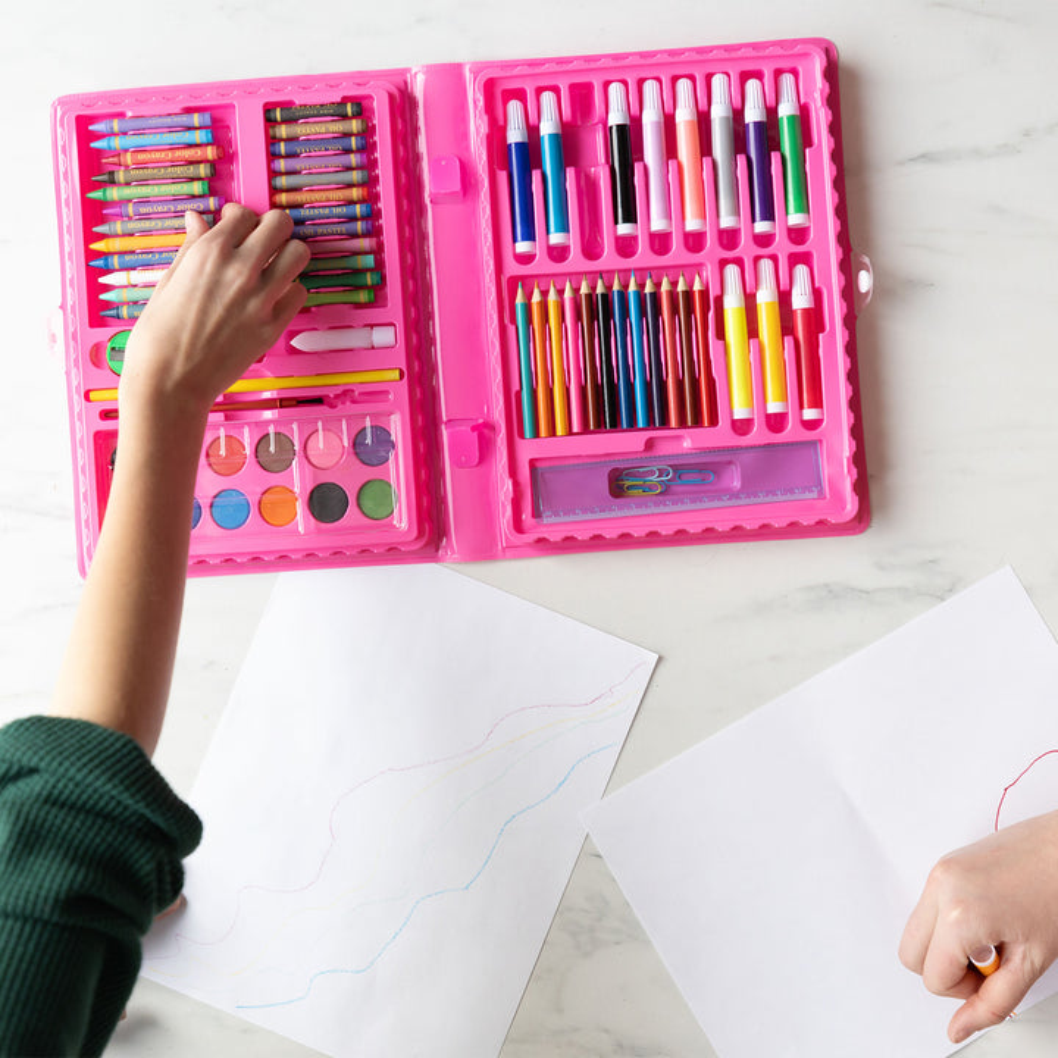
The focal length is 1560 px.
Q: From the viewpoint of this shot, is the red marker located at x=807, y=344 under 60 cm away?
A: no
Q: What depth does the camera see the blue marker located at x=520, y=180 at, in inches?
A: 35.6 in
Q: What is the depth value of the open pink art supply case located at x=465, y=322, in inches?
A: 36.3 in
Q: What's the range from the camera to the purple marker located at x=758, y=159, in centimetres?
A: 90.5 cm
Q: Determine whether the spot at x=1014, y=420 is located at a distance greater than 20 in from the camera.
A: yes
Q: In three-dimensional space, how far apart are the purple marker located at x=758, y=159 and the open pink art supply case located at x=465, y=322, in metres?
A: 0.195 m
